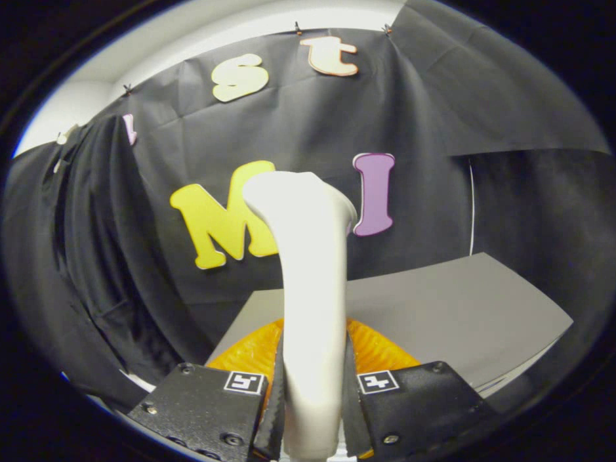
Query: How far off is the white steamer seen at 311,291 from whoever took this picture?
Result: It's 12 cm away.
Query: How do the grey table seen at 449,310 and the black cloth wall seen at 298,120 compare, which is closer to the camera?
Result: The grey table, I think.
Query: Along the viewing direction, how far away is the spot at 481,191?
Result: That's 51 cm.
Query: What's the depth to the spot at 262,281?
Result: Approximately 73 cm.
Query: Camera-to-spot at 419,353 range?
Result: Somewhere near 21 cm.
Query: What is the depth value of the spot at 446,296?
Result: 31 cm.
